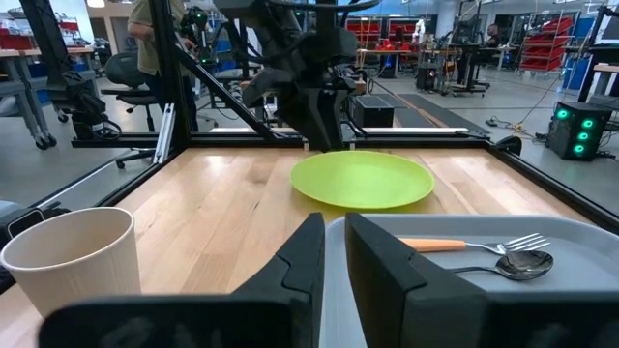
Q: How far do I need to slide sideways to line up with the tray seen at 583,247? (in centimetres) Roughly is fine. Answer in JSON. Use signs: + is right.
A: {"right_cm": 32}
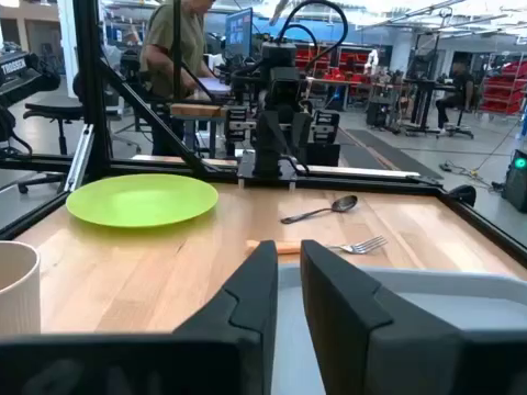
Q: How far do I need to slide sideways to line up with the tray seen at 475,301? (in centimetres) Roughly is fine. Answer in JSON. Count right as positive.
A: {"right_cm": 24}
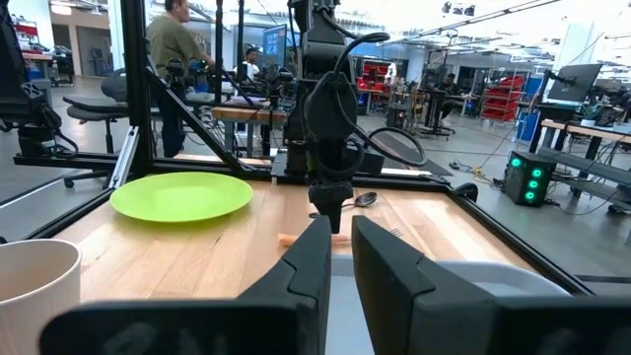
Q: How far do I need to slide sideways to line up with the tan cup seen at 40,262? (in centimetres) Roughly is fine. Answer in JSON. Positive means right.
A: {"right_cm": -22}
